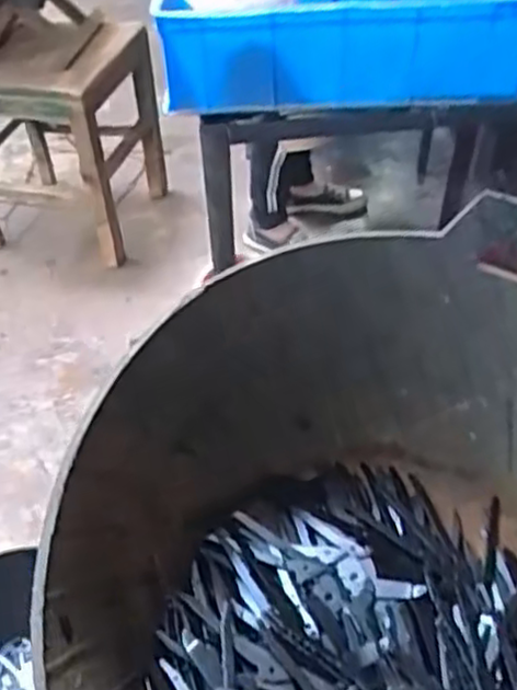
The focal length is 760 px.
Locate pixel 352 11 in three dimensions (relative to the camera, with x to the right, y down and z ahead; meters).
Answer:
(0.118, -0.426, 1.035)

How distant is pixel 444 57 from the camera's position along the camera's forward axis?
110.4 cm

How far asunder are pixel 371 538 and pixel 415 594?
56 millimetres

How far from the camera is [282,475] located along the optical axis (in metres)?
0.611

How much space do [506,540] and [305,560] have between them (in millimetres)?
166

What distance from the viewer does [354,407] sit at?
592 mm

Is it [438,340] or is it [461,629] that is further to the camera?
[438,340]

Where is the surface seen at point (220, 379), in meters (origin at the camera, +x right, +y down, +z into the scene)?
(-0.027, 0.025, 0.532)

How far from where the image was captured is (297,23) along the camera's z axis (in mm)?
1051

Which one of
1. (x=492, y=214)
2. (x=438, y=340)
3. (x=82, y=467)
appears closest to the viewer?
(x=82, y=467)

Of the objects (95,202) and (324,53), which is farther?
(95,202)

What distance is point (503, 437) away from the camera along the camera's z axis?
57.3cm

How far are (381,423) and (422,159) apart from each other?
191.6cm

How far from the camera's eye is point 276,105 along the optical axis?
115.2 cm

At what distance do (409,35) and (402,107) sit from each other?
117 millimetres

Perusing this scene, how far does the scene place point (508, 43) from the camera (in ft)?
3.569

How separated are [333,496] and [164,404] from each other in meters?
0.184

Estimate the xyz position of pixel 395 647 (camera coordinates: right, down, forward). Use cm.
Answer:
(9.1, 20.1, 49.5)

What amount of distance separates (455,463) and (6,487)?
3.938 ft

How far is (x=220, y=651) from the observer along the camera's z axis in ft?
1.539

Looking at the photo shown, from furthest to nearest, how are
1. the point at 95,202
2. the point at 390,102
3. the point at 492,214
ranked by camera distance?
the point at 95,202 → the point at 390,102 → the point at 492,214

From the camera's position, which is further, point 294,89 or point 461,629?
point 294,89

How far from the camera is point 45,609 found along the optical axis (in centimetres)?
38.4
